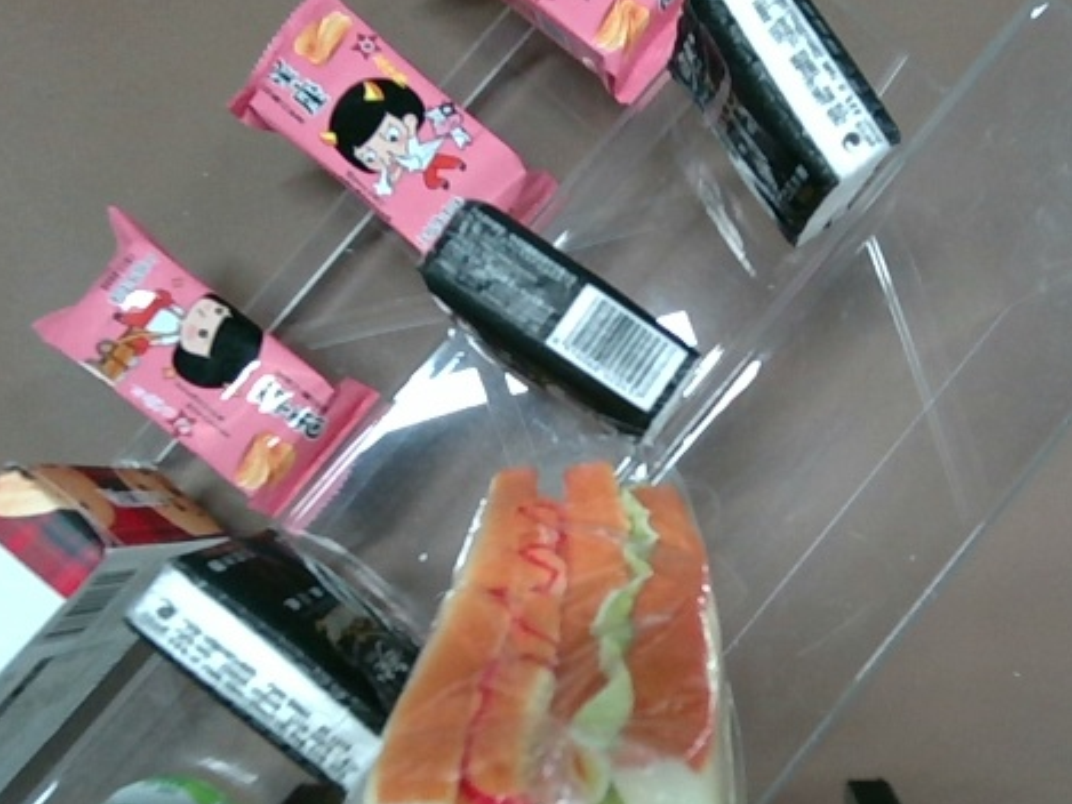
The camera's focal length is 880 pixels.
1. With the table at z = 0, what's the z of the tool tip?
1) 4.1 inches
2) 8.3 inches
2)
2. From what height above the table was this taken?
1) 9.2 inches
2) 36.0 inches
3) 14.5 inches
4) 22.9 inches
3)
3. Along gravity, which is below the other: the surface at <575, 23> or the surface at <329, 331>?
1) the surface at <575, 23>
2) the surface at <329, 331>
2)
